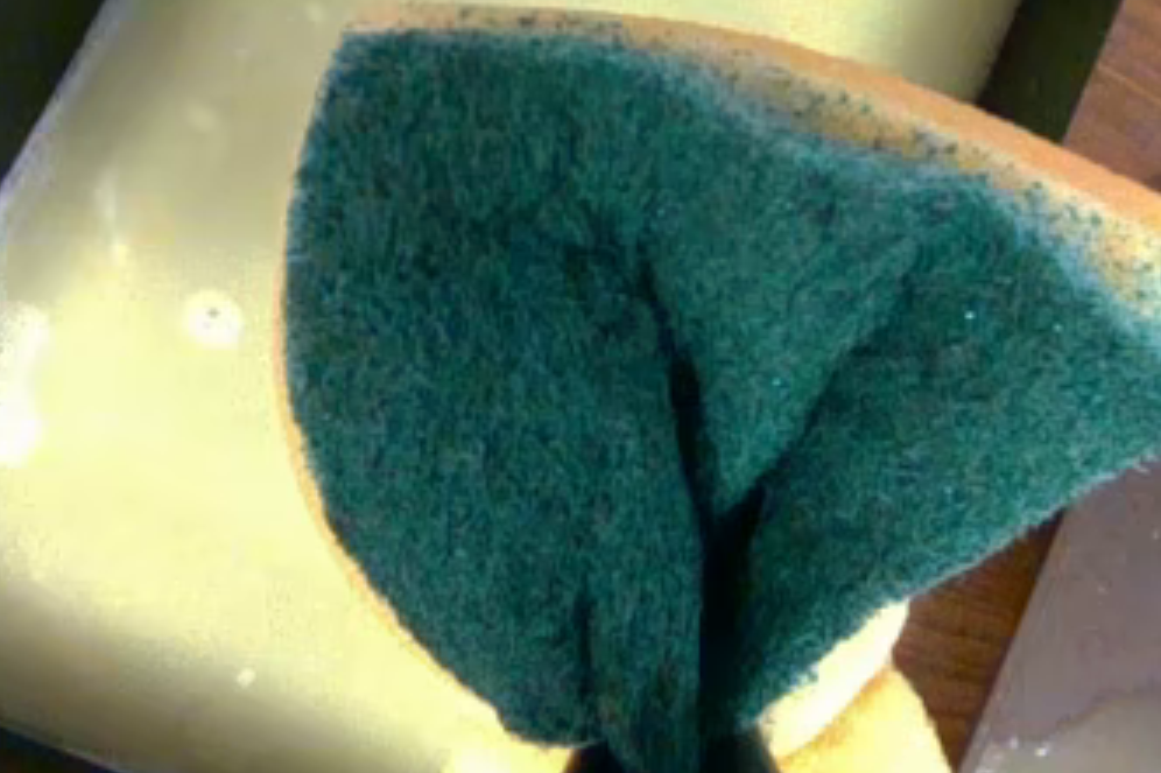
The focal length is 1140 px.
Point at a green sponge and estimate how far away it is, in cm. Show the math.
Location: (722, 365)
Opposite edges: (478, 28), (882, 604)
Size in pixels = √((882 - 478)² + (604 - 28)²) = 704 px
Actual size ≈ 5.3 cm
Depth = focal length · actual size / size in pixels = 1140 · 5.3 / 704 = 8.6 cm
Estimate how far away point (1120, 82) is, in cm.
28.6
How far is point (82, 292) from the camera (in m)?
0.22
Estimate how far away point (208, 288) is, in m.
0.23
